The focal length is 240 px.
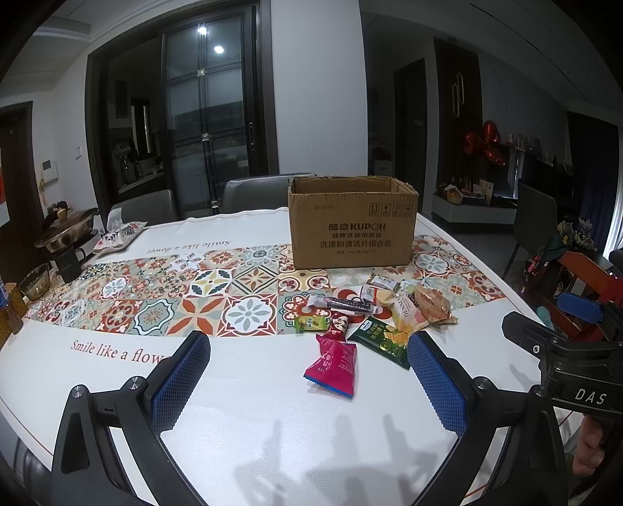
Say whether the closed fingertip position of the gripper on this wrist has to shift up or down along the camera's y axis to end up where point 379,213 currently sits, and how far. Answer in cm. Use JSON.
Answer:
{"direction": "up", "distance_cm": 12.4}

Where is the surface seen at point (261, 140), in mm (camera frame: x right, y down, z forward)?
(-311, -826, 1418)

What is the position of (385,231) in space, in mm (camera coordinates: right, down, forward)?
(139, -60, 415)

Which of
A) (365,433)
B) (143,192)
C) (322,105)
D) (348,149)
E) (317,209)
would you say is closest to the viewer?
(365,433)

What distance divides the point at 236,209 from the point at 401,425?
828mm

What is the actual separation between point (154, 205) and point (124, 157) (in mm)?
2367

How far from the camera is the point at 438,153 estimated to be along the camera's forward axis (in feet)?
7.029

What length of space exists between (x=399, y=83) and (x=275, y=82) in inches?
99.46

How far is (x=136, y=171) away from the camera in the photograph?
2.442 meters

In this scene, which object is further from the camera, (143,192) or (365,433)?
(143,192)

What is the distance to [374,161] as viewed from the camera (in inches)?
134.19

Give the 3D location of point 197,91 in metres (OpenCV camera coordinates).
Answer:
(-0.766, -1.191, 1.195)

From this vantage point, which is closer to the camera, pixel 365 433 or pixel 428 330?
pixel 365 433

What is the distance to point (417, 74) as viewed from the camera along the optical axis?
2031mm

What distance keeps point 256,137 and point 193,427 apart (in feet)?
5.252

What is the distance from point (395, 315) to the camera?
32.0 cm

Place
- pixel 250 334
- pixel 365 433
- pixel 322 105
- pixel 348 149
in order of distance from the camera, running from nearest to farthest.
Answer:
pixel 365 433, pixel 250 334, pixel 322 105, pixel 348 149

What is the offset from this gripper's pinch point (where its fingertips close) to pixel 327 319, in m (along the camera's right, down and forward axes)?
(0.027, 0.045, 0.211)

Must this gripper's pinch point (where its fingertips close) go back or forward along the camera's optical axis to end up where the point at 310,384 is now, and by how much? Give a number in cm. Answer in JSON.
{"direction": "forward", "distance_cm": 12.1}

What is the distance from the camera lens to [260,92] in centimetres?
122.0

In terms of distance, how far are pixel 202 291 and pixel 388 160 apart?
3.646 metres

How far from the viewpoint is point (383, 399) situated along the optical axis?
0.225 meters

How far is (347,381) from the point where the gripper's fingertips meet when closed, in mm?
146

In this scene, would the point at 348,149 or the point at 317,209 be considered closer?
the point at 317,209

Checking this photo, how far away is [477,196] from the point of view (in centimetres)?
205.8

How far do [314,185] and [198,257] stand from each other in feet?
1.049

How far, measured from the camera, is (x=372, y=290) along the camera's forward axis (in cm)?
38.2
